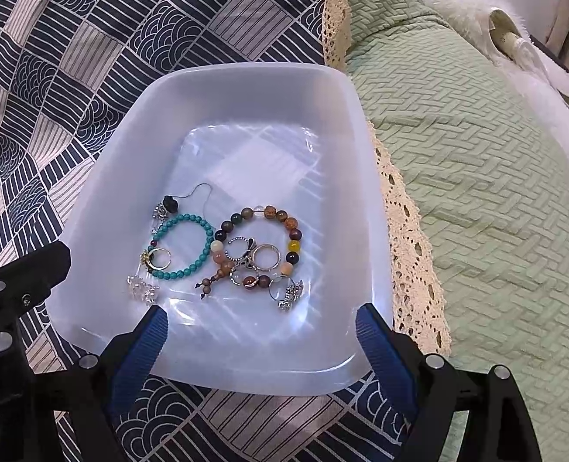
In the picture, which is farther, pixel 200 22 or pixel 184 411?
pixel 200 22

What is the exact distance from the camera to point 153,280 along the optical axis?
0.194 metres

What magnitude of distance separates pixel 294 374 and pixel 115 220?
17.2 centimetres

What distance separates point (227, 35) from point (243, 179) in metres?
0.177

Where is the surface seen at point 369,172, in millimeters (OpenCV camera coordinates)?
(55, -37, 164)

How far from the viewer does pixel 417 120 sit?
208 millimetres

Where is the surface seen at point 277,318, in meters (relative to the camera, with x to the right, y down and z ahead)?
(-0.004, 0.062, 0.184)

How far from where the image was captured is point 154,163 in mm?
231

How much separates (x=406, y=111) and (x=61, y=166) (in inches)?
16.05

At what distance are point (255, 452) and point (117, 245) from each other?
185 mm

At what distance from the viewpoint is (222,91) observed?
0.847 ft

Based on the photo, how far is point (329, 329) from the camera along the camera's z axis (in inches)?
6.70

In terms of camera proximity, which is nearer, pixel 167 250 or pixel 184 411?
pixel 184 411

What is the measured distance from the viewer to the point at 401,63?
237 millimetres

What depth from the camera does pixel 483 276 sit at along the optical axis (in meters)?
0.145

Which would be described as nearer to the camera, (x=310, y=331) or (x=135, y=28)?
(x=310, y=331)

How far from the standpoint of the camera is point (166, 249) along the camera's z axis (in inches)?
8.23
